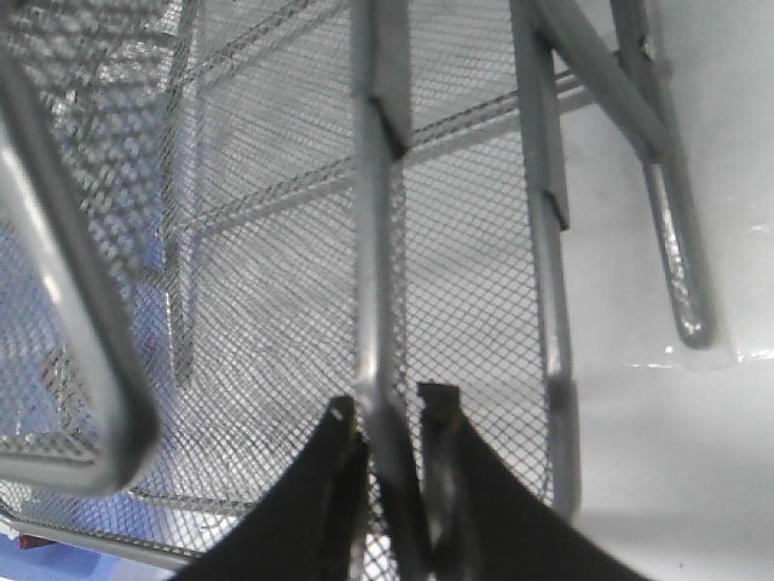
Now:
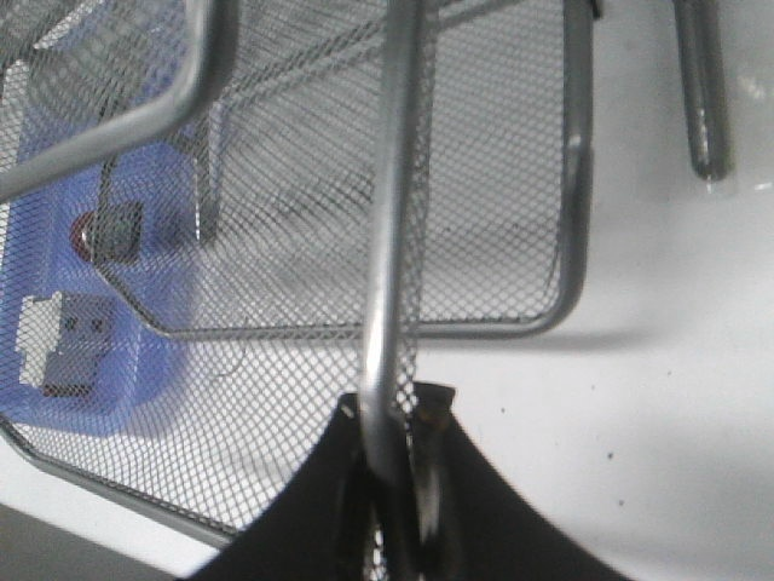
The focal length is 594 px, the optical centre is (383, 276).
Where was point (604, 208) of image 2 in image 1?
[589, 371]
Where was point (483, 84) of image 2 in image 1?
[450, 225]
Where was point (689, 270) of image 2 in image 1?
[688, 449]
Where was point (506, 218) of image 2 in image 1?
[486, 373]
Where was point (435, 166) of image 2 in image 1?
[408, 310]
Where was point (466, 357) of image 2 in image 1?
hidden
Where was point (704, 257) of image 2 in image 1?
[702, 435]
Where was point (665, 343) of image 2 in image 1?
[671, 532]
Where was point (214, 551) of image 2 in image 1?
out of view
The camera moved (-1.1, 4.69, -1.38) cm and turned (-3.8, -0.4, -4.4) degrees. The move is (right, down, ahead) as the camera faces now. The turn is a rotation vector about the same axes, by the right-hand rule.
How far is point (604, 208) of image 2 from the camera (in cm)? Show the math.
Same point in image 1: (589, 371)
Lens distortion: small
Corrected for the turn = (589, 371) rotated by (3.8, 0.4, 4.4) degrees = (585, 347)
Parallax in y = 347 - 208 = 139 px
Pixels from centre = 347 - 276 = 71 px
Depth = (focal length * move down - pixels from centre * move ahead) / parallax = (594 * 4.69 - 71 * (-1.38)) / 139 = (2785.86 - (-97.98)) / 139 = 2883.84 / 139 = 20.7 cm
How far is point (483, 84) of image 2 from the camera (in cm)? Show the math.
Same point in image 1: (450, 225)
Lens distortion: small
Corrected for the turn = (450, 225) rotated by (3.8, 0.4, 4.4) degrees = (460, 191)
Parallax in y = 191 - 84 = 107 px
Pixels from centre = 191 - 276 = -85 px
Depth = (focal length * move down - pixels from centre * move ahead) / parallax = (594 * 4.69 - (-85) * (-1.38)) / 107 = (2785.86 - 117.3) / 107 = 2668.56 / 107 = 24.9 cm
